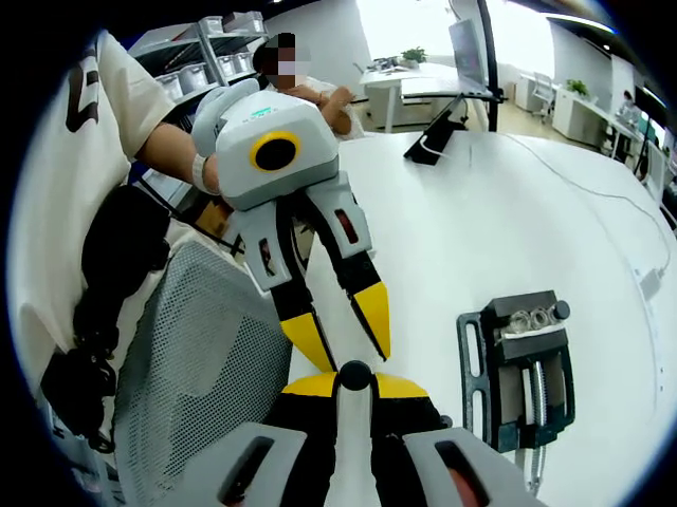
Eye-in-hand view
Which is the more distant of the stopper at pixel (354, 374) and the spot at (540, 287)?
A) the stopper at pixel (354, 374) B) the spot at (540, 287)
B) the spot at (540, 287)
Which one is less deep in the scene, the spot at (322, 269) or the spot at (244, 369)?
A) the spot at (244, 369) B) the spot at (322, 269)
A) the spot at (244, 369)
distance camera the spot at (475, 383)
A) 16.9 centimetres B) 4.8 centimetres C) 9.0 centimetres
A) 16.9 centimetres
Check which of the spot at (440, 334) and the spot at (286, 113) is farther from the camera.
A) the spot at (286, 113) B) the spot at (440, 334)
B) the spot at (440, 334)
